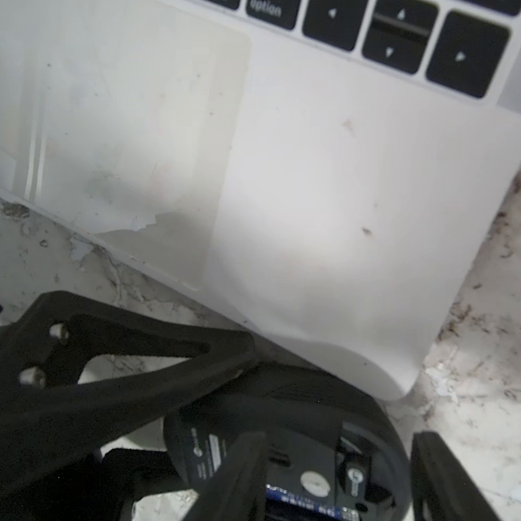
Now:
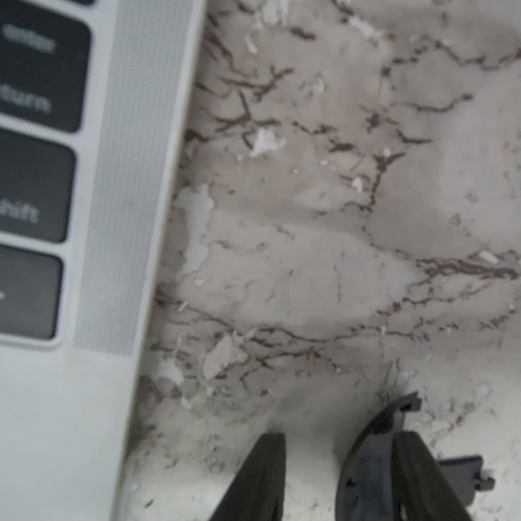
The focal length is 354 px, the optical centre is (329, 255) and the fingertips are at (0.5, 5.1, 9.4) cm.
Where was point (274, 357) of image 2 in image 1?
out of view
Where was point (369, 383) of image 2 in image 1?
out of view
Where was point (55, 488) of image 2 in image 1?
[438, 229]
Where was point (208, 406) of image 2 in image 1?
out of view
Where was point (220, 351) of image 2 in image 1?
out of view
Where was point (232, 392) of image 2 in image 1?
out of view
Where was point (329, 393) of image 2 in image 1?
out of view
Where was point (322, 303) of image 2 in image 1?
out of view
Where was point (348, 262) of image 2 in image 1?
out of view
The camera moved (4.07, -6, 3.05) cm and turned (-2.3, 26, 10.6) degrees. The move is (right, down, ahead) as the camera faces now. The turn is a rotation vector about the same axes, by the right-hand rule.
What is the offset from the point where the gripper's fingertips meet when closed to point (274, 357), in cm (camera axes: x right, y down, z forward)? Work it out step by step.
In image 1: out of view, so can't triangulate
Estimated depth ≈ 8.8 cm
Right of the camera = (x - centre x) × depth / focal length = (274 - 329) × 8.8 / 354 = -1.4 cm
Down from the camera = (y - centre y) × depth / focal length = (357 - 255) × 8.8 / 354 = 2.5 cm
Offset = (right, down, depth) - fingertips = (-1.4, 2.5, 8.8) - (0.5, 5.1, 9.4) = (-1.9, -2.6, -0.6) cm
Is that point where the fingertips would close? no
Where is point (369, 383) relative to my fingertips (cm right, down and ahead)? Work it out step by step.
In image 1: out of view, so can't triangulate
Estimated depth ≈ 9.7 cm
Right of the camera ≈ 1.1 cm
Down from the camera ≈ 3.3 cm
Offset = (right, down, depth) - fingertips = (1.1, 3.3, 9.7) - (0.5, 5.1, 9.4) = (0.6, -1.8, 0.3) cm
Is that point where the fingertips would close? maybe
